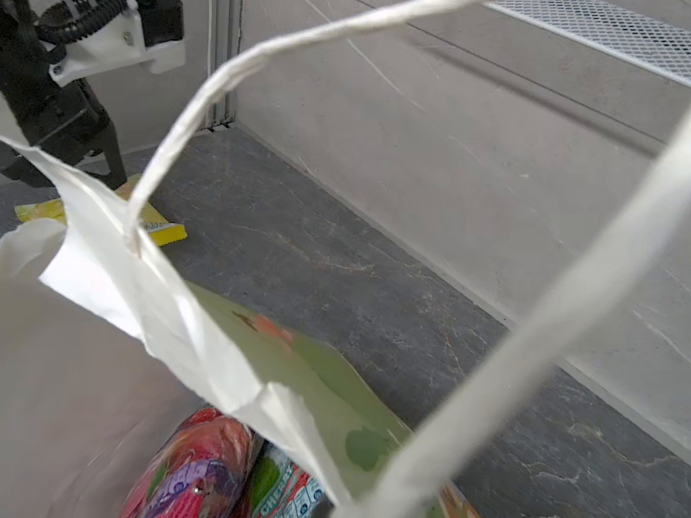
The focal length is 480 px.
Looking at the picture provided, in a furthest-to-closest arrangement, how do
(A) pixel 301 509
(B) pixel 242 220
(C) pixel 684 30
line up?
(B) pixel 242 220 → (C) pixel 684 30 → (A) pixel 301 509

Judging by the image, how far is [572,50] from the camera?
434 mm

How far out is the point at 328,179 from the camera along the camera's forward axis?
2.303 feet

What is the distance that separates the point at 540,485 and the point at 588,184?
0.860ft

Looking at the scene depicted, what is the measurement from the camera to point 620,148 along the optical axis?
43.3 cm

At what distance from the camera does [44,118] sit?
0.292 m

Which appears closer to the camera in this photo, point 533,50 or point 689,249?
point 689,249

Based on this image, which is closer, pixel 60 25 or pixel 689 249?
pixel 60 25

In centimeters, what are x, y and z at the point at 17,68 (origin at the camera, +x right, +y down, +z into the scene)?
(-18.7, -10.2, 27.2)

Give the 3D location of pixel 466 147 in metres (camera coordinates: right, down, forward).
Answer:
(0.135, -0.118, 0.536)

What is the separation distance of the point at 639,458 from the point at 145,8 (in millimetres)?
526

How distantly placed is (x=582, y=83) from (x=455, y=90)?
0.433ft

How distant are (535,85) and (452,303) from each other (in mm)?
230

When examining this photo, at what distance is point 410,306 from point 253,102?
1.399 feet

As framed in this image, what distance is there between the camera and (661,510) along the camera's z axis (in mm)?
405

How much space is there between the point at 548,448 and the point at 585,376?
0.412 ft

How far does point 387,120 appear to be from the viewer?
59.8 centimetres

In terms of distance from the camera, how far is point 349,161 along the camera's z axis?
2.169 ft

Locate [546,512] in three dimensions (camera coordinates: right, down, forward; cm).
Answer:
(16.0, 18.9, 38.4)

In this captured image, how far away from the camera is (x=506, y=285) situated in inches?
21.94

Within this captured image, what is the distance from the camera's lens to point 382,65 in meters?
0.575

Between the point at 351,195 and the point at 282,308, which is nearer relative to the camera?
the point at 282,308

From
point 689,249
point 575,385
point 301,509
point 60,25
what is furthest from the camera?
point 575,385
